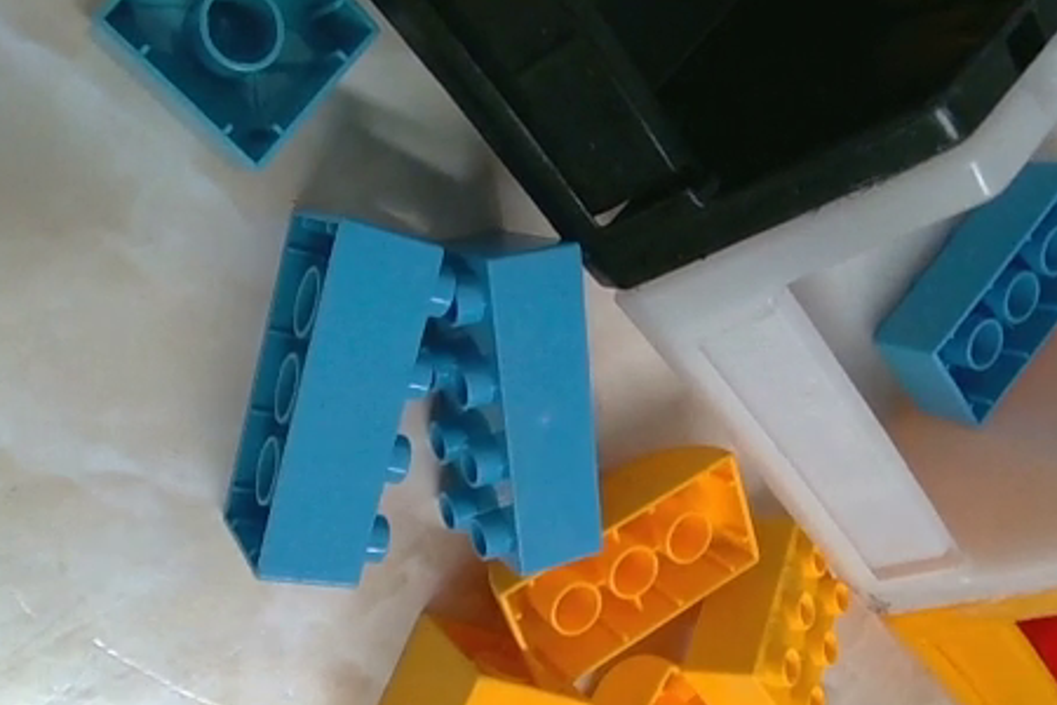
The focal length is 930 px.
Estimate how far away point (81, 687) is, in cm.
18.5
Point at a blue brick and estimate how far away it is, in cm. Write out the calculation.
Location: (1013, 269)
Edges: (947, 243), (1054, 328)
Size in the image = √((1054 − 947)² + (328 − 243)²) = 137 px
True size ≈ 3.7 cm
Depth = focal length × true size ÷ size in the image = 930 × 3.7 ÷ 137 = 25.1 cm
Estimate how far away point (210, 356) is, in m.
0.178
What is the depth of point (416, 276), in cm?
15.7
